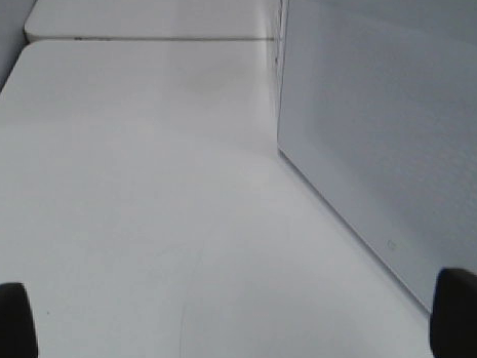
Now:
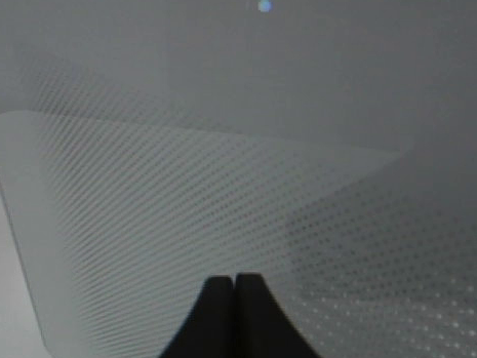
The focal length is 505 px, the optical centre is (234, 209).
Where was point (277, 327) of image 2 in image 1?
on the gripper
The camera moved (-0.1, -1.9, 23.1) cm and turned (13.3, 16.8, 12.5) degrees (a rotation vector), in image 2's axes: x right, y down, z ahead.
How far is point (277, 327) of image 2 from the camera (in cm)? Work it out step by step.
Same point in image 1: it moves with the camera, so can't triangulate
Depth ≈ 9.2 cm
